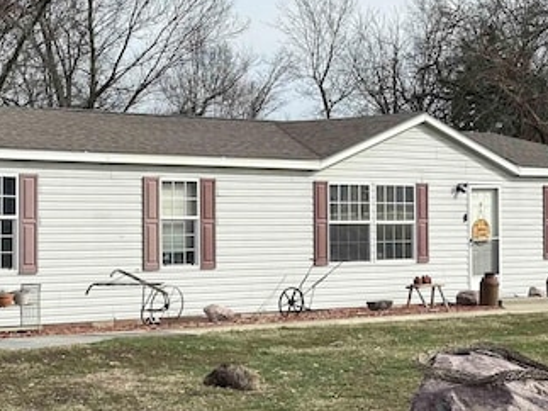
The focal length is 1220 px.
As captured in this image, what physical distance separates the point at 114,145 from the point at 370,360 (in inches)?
259

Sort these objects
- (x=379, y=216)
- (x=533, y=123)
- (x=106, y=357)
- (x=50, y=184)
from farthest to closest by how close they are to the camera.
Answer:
(x=533, y=123) → (x=379, y=216) → (x=50, y=184) → (x=106, y=357)

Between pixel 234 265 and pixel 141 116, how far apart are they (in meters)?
3.82

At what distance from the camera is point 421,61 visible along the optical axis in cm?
4493

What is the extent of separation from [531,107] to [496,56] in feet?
6.15

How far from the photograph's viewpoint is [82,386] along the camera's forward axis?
39.3 ft

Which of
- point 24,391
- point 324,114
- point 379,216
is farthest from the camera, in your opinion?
point 324,114

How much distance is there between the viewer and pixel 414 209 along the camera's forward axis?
22.5 m

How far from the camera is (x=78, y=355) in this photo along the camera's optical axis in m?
14.2

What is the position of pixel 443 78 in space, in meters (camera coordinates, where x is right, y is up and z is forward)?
(5.56, 4.14, 40.42)

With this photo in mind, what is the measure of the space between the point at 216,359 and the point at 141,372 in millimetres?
1343

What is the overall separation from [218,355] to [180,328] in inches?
134

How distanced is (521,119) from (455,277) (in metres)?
15.4

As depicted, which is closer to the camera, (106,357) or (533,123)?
(106,357)

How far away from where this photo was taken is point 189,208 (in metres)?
19.6

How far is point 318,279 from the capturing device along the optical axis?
69.3ft

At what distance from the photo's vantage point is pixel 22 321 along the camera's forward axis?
683 inches

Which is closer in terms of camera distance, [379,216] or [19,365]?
[19,365]

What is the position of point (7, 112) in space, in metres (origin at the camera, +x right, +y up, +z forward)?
(-4.37, 1.52, 20.00)

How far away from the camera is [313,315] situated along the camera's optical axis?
797 inches

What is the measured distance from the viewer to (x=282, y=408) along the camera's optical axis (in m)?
10.7

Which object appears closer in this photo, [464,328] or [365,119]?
[464,328]

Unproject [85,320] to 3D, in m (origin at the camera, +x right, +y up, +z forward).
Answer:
(-2.83, -1.72, 18.26)
